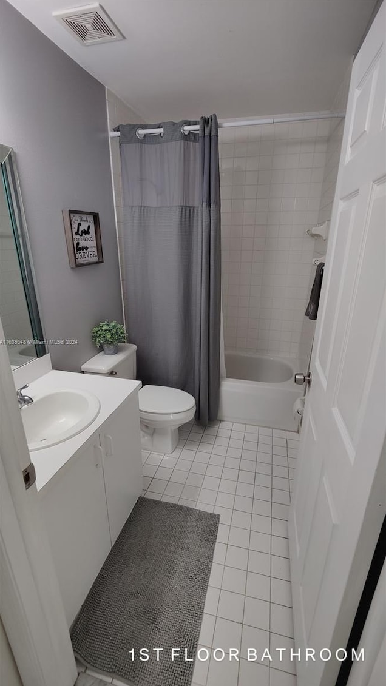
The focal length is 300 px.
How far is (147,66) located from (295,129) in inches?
51.0

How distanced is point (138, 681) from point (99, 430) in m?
0.85

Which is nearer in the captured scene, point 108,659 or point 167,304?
point 108,659

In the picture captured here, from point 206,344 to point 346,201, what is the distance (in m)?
1.34

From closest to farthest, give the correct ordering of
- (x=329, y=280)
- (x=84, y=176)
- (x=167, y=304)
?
(x=329, y=280), (x=84, y=176), (x=167, y=304)

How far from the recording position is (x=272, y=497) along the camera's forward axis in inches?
69.5

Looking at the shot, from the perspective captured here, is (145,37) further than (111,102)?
No

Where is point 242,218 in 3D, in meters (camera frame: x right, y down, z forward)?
(0.44, -1.12, 2.70)

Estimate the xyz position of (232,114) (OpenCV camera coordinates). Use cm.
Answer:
(30, -176, 232)

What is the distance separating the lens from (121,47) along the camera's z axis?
1474 millimetres

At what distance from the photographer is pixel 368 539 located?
0.60 metres

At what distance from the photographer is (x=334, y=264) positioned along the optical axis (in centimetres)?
103

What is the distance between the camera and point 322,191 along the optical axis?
2.41 meters

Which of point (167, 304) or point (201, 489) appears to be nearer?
point (201, 489)

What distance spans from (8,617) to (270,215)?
2835 mm

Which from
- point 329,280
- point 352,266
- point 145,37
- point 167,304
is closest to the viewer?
point 352,266

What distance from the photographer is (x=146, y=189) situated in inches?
79.5

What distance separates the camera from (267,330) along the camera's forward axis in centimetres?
293

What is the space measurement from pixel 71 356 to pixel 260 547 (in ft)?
4.70

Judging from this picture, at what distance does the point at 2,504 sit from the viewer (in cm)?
65

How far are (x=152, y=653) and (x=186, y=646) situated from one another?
0.40ft

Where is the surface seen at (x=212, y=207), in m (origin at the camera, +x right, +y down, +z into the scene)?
(0.13, -0.86, 1.91)

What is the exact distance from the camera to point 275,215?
2.62 metres
